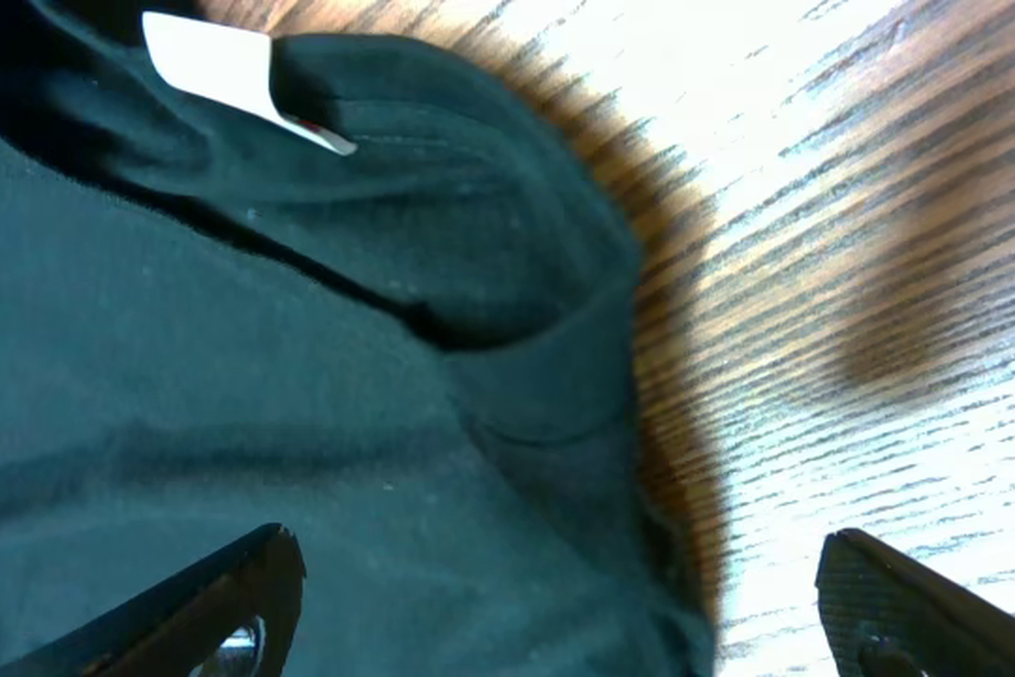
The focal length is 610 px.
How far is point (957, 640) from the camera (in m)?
0.06
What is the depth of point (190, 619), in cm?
6.7
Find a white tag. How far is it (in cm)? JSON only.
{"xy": [211, 57], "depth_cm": 12.5}
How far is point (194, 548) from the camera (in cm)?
19.5
